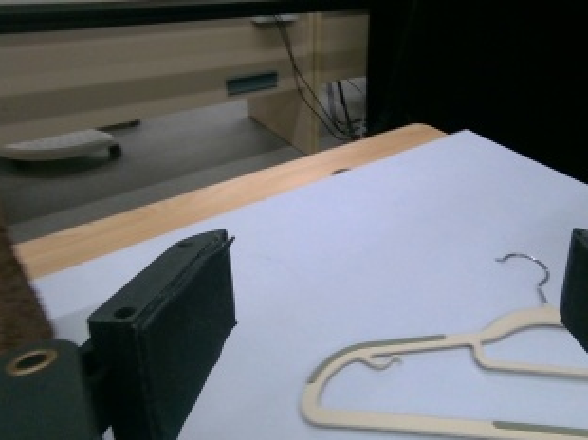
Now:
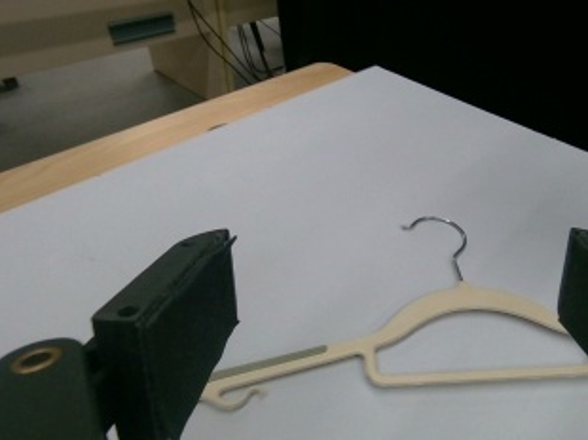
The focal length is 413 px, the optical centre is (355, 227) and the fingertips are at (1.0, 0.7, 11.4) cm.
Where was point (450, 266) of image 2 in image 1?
[536, 292]
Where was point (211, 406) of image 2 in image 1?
[366, 364]
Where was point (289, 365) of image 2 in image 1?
[418, 344]
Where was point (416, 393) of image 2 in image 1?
[514, 377]
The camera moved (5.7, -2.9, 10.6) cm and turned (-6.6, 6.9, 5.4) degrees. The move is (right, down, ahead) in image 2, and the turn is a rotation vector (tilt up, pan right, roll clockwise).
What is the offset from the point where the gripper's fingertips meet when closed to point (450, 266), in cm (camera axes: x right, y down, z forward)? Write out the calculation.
In image 1: (536, 292)
Lens distortion: small
With the camera's turn undone = (536, 292) rotated by (6.6, -6.9, -5.4) degrees = (481, 228)
Disparity in y = 228 − 266 = -38 px
Pixels from centre = 228 − 227 = 1 px
Depth = (focal length × move down − pixels from centre × move ahead) / disparity = (413 × (-2.9) − 1 × 10.6) / (-38) = (-1197.7 − 10.6) / (-38) = -1208.3 / (-38) = 31.8 cm
Right of the camera = (x − centre x) × depth / focal length = (450 − 355) × 31.8 / 413 = 7.3 cm
Down from the camera = (y − centre y) × depth / focal length = (266 − 227) × 31.8 / 413 = 3.0 cm
Offset = (right, down, depth) − fingertips = (7.3, 3.0, 31.8) − (1.0, 0.7, 11.4) = (6.3, 2.3, 20.4) cm
Between the fingers? no
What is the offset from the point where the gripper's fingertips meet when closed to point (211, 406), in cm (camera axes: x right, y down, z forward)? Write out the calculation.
In image 1: (366, 364)
Lens distortion: small
With the camera's turn undone = (366, 364) rotated by (6.6, -6.9, -5.4) degrees = (327, 314)
Disparity in x = 327 − 211 = 116 px
Pixels from centre = 327 − 355 = -28 px
Depth = (focal length × move right − pixels from centre × move ahead) / disparity = (413 × 5.7 − (-28) × 10.6) / 116 = (2354.1 − (-296.8)) / 116 = 2650.9 / 116 = 22.9 cm
Right of the camera = (x − centre x) × depth / focal length = (211 − 355) × 22.9 / 413 = -8.0 cm
Down from the camera = (y − centre y) × depth / focal length = (406 − 227) × 22.9 / 413 = 9.9 cm
Offset = (right, down, depth) − fingertips = (-8.0, 9.9, 22.9) − (1.0, 0.7, 11.4) = (-9.0, 9.2, 11.5) cm
Between the fingers? no
